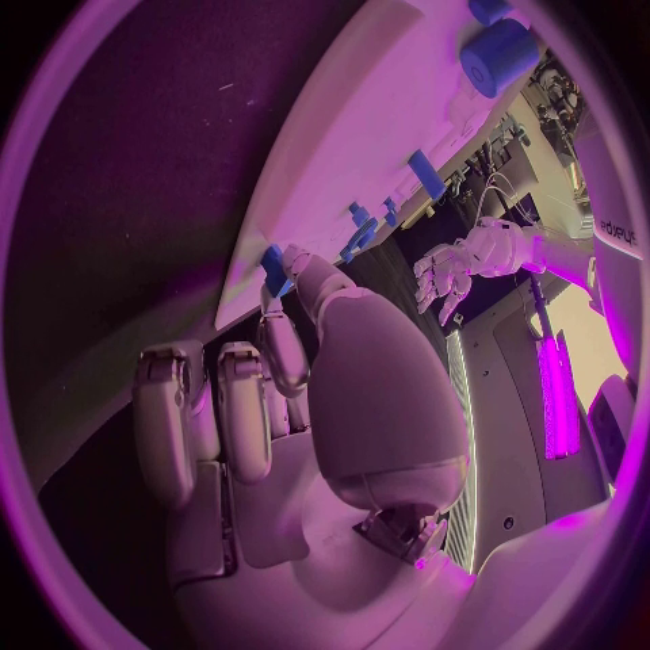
Q1. how about pixel (x=335, y=195), is it farther than 210 millimetres from the camera
Format: JSON
A1. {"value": false}

Q2. what is distance of pixel (x=274, y=156) to the camera
I need it in millimetres. Format: JSON
A2. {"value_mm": 70}

Q3. what is distance of pixel (x=473, y=325) to the camera
I need it in millimetres. Format: JSON
A3. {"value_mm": 2170}

